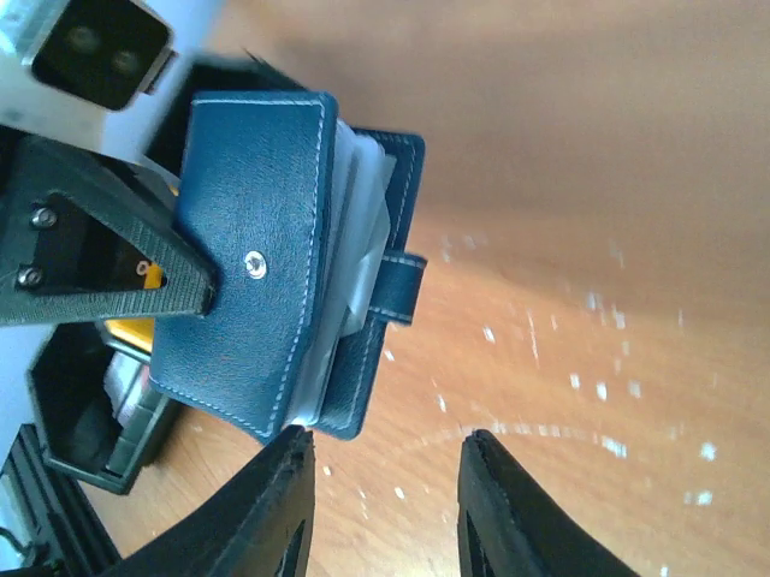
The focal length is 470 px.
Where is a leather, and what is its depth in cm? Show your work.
Position in the image: (260, 150)
Endpoints: (221, 416), (276, 91)
Size in pixels = sqrt((276 - 221)**2 + (416 - 91)**2) = 330 px
Real size ~ 10.1 cm
Distance from the camera = focal length * real size / size in pixels = 470 * 10.1 / 330 = 14.4 cm
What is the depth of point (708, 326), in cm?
19.8
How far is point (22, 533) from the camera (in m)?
0.508
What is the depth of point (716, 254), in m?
0.204
